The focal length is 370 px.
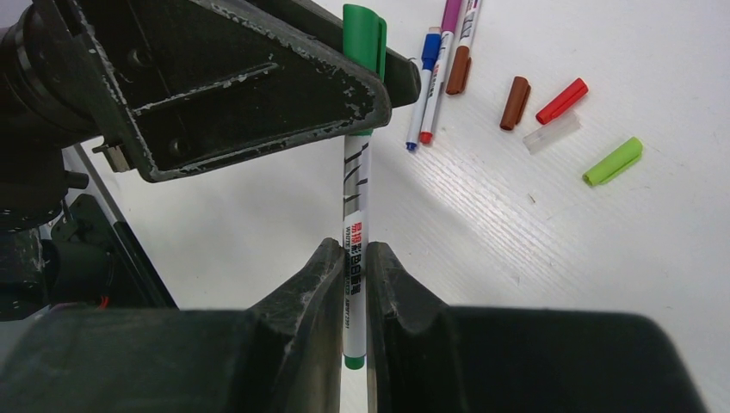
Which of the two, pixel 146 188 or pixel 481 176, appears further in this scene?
pixel 146 188

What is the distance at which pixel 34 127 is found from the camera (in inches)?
6.81

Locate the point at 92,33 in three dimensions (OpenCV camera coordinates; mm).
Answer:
(-84, -53, 114)

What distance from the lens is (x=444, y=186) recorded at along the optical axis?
30.2 centimetres

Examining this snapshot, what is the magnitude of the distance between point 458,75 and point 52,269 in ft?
1.334

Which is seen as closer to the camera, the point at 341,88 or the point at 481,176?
the point at 341,88

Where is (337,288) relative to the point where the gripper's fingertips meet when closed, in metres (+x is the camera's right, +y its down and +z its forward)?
(-0.005, 0.006, -0.041)

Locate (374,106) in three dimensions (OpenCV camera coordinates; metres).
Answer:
(0.004, -0.029, 0.109)

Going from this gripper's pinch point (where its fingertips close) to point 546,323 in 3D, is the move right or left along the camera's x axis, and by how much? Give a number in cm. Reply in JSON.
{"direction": "right", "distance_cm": 1.9}

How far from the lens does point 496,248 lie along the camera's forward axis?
0.919ft

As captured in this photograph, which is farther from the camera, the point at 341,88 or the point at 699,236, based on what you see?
the point at 699,236

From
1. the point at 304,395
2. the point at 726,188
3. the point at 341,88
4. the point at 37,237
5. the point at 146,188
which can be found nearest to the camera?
the point at 304,395

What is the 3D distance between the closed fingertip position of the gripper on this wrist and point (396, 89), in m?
0.064

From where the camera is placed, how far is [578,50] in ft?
0.938

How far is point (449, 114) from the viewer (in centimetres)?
31.1

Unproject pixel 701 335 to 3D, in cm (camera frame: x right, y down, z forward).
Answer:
(21.2, 8.1, 23.0)

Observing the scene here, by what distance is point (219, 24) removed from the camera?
11.2cm

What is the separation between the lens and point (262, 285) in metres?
0.342

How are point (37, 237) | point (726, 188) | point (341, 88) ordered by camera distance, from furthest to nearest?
point (37, 237) → point (726, 188) → point (341, 88)

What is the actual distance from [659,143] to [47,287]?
1.685ft

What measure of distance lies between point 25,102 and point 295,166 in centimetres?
21.0

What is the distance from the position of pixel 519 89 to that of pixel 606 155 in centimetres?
7.9

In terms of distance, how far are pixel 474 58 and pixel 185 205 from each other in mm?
317

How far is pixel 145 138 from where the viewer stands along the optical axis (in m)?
0.124

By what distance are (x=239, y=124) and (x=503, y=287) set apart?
0.227 metres

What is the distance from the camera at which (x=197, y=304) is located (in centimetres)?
36.3

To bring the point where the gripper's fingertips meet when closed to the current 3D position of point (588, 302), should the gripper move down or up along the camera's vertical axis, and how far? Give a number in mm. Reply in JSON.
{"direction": "down", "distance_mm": 49}
